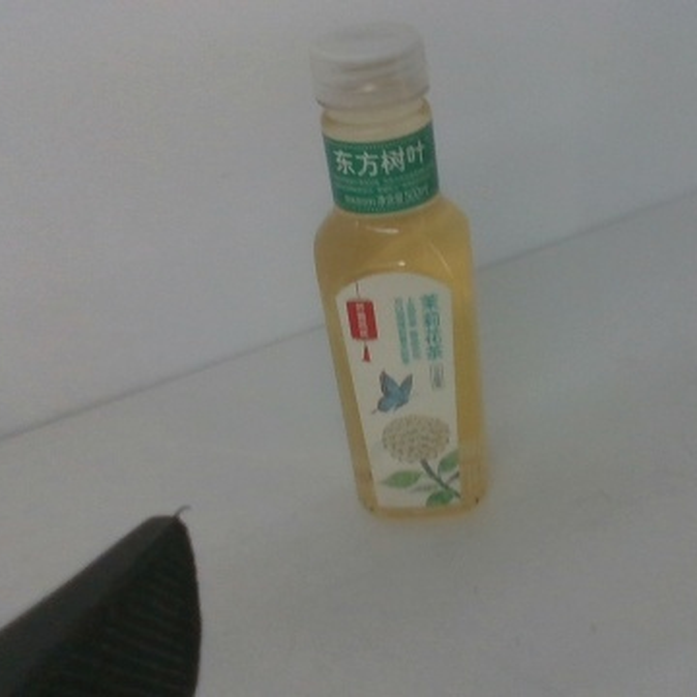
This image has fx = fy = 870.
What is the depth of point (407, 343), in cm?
32.6
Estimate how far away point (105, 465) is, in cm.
45.2
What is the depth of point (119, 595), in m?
0.09
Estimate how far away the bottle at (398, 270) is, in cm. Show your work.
Actual size ≈ 5.8 cm
Opposite edges: (317, 279), (471, 262)
Size in pixels = sqrt((471 - 317)^2 + (279 - 262)^2) = 155 px
Depth = focal length * actual size / size in pixels = 870 * 5.8 / 155 = 32.6 cm
